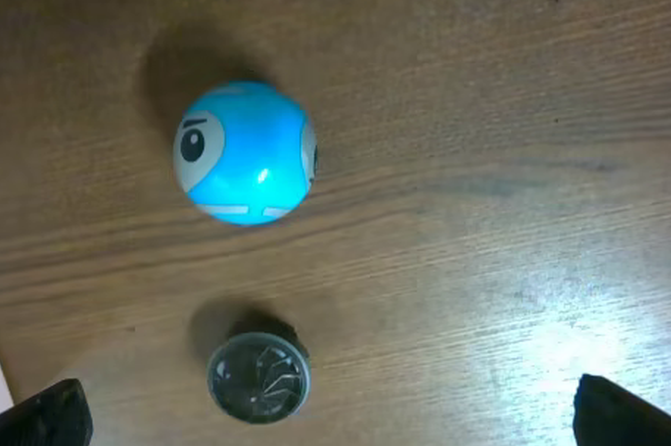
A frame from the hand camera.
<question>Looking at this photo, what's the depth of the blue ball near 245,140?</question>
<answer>17.9 cm</answer>
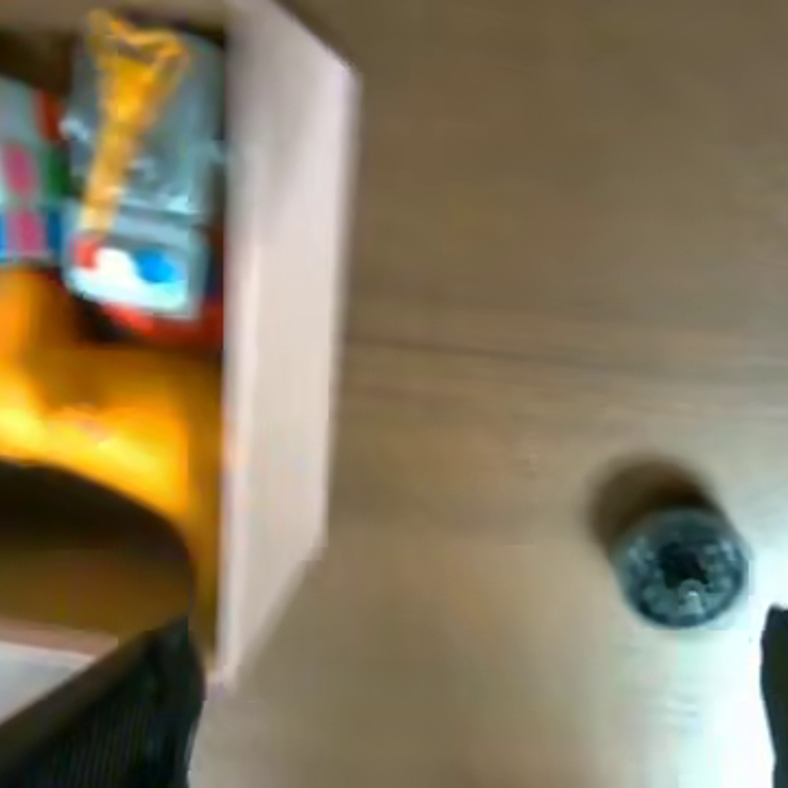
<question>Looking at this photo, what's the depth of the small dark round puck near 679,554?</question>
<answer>27.0 cm</answer>
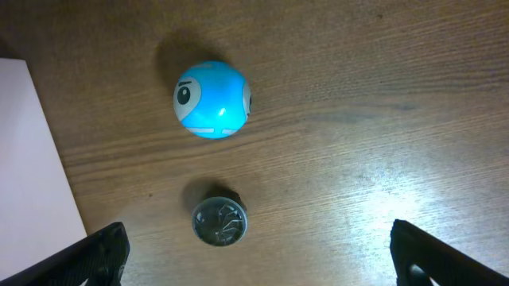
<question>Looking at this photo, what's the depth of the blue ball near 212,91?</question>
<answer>17.9 cm</answer>
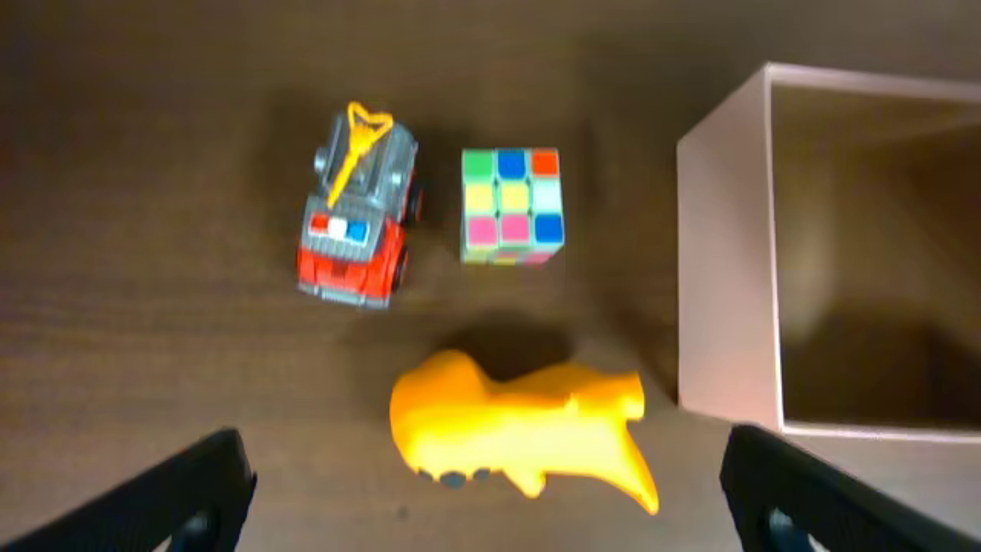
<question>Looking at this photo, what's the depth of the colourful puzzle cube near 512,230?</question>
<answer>27.9 cm</answer>
